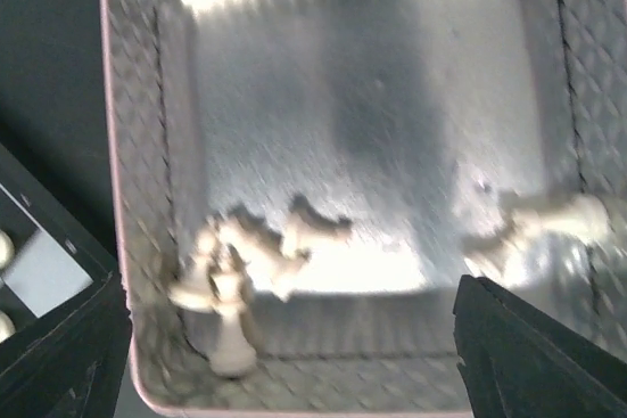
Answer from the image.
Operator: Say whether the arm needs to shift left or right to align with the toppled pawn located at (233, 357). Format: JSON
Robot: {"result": "left"}
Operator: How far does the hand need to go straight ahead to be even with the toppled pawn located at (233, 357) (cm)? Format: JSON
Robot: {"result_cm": 5.2}
